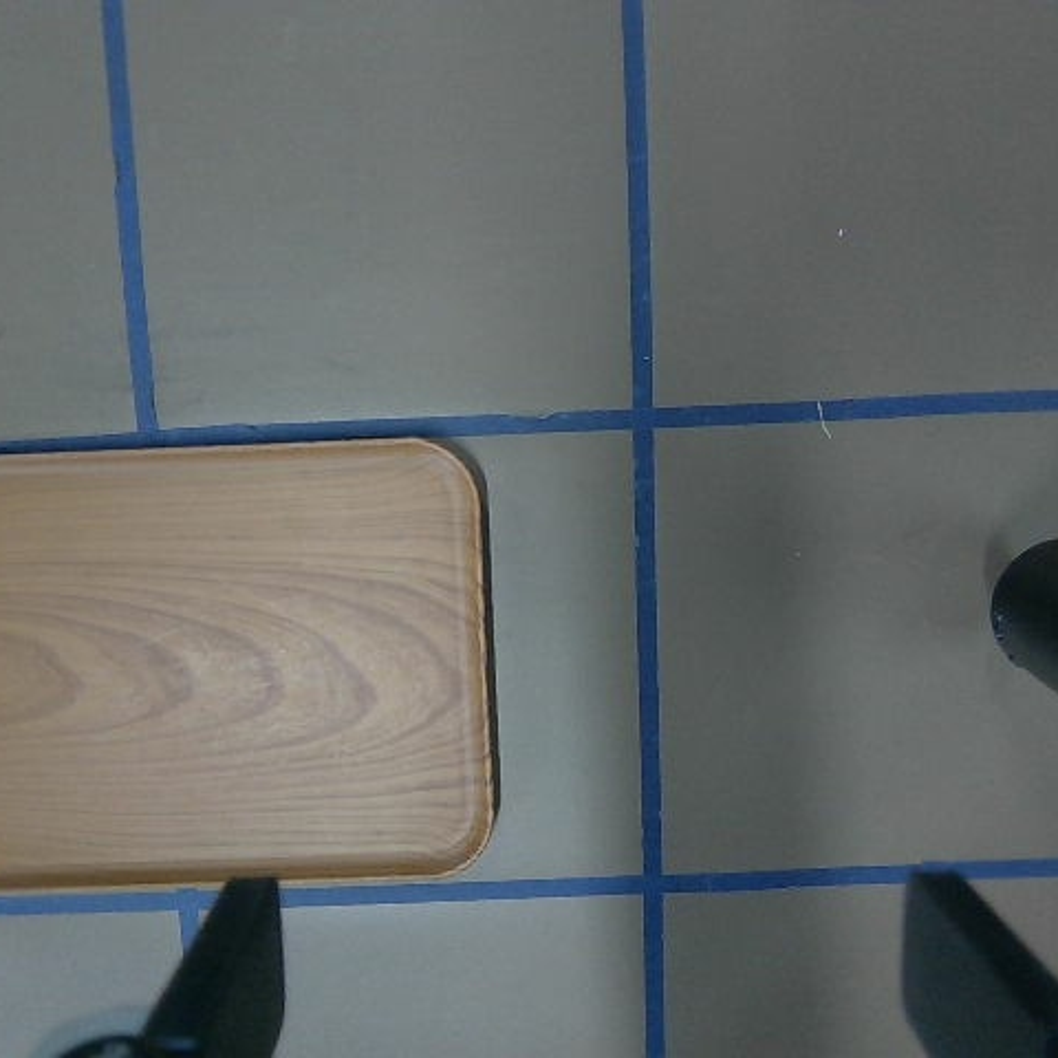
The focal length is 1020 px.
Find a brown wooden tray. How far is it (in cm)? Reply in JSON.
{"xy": [179, 666], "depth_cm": 51.4}
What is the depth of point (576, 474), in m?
0.502
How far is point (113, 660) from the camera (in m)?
0.514
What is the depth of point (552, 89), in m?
0.479
